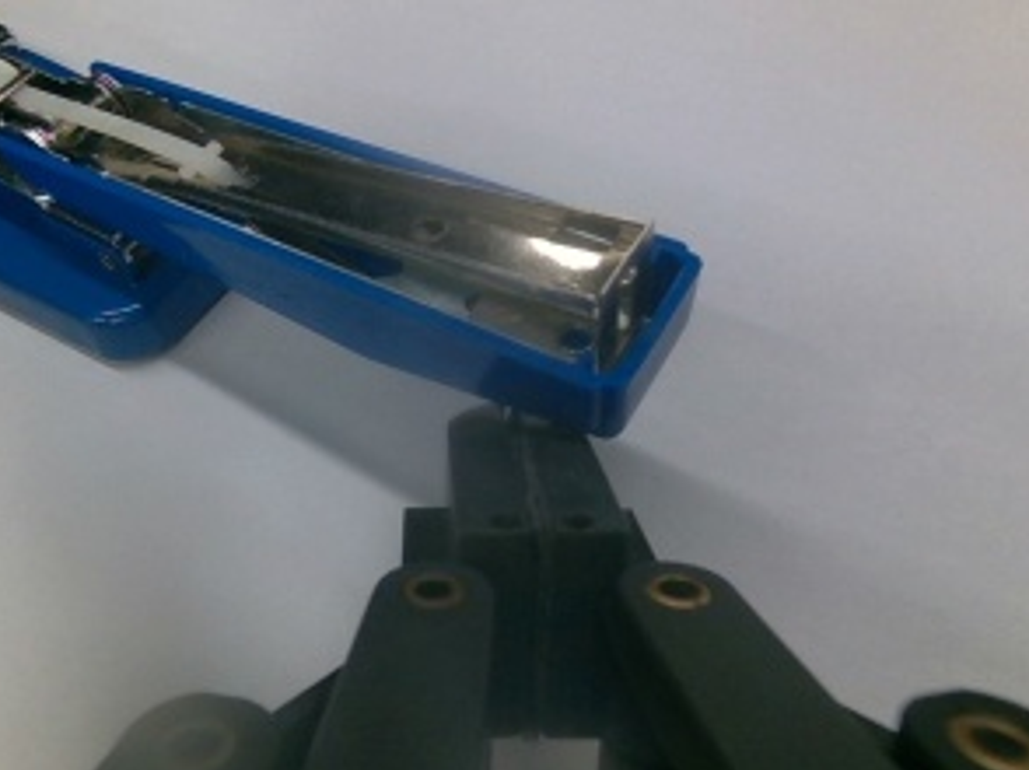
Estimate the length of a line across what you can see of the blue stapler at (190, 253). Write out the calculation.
Real span ≈ 4.5 cm
Edges: (159, 353), (236, 106)
Span in the image = √((236 - 159)² + (353 - 106)²) = 259 px
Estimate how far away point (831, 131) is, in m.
0.16
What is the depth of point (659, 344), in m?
0.09
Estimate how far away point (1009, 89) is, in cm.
16.3
